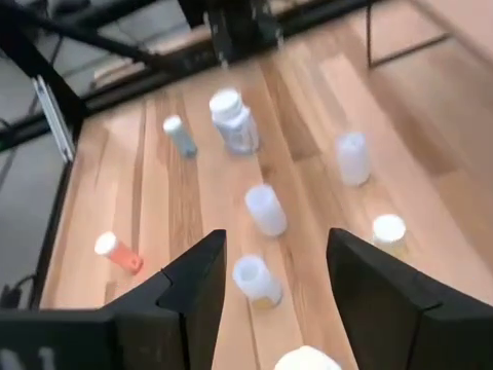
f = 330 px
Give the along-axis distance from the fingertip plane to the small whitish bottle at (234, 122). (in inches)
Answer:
around 12.9 inches
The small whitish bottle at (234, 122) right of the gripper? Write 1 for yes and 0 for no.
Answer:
0
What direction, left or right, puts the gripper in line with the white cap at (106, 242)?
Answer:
left
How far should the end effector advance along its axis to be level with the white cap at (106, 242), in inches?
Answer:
around 9.0 inches
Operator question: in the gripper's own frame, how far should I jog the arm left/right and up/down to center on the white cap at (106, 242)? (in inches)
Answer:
6.6 inches left / 5.2 inches down
